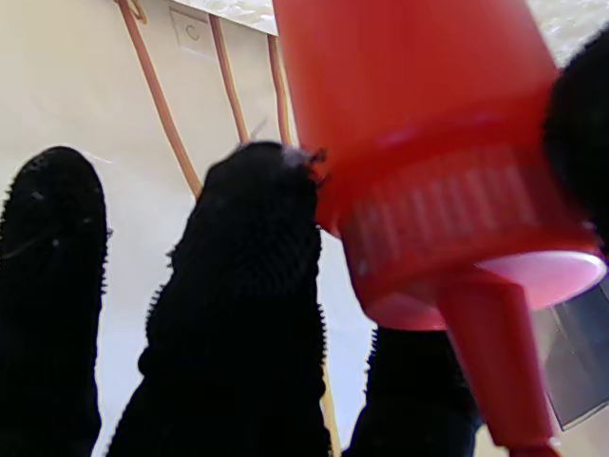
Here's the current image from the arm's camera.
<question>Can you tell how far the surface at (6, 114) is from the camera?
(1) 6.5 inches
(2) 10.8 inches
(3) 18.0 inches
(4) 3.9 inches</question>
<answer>2</answer>
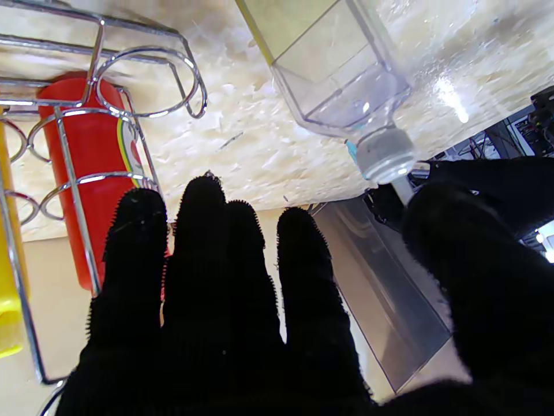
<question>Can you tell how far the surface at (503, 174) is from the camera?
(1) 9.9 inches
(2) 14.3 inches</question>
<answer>1</answer>
